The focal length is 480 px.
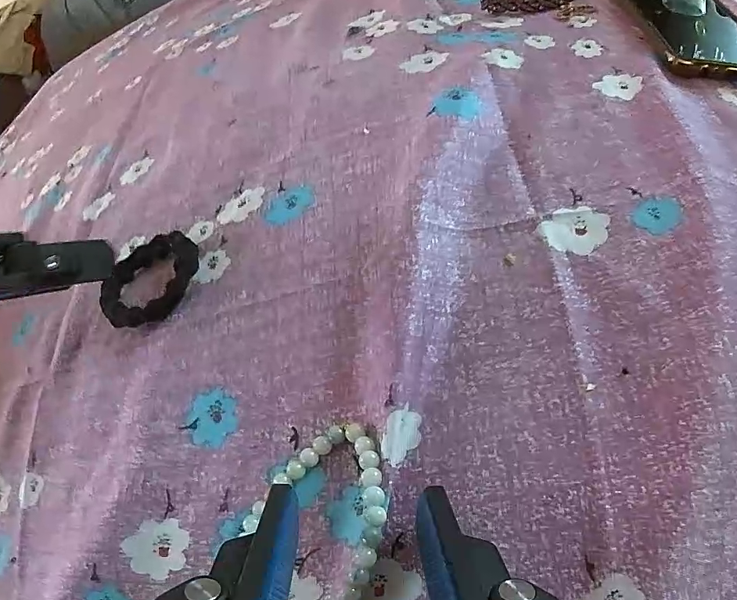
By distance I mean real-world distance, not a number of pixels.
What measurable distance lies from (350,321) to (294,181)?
8.6cm

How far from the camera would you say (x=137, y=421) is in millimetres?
170

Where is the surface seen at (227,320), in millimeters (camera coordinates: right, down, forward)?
(-55, 7, 182)

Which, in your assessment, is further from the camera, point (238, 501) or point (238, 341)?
point (238, 341)

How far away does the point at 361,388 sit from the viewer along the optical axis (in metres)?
0.148

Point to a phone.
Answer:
[707, 30]

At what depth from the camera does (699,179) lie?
0.499 ft

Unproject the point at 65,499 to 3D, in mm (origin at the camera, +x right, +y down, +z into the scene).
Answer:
(-129, 80, 161)

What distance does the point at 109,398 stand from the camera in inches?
7.15

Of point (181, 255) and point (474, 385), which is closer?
point (474, 385)

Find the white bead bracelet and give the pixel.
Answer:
(372,478)

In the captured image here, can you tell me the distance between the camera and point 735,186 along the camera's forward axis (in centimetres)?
14.6

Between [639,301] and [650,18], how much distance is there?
0.204 m

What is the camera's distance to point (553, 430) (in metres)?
0.123

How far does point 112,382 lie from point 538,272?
0.579 feet

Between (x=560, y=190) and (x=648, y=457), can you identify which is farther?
(x=560, y=190)

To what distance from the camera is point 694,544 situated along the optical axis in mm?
93

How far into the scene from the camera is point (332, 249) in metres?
0.184

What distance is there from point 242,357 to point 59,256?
8.7 centimetres
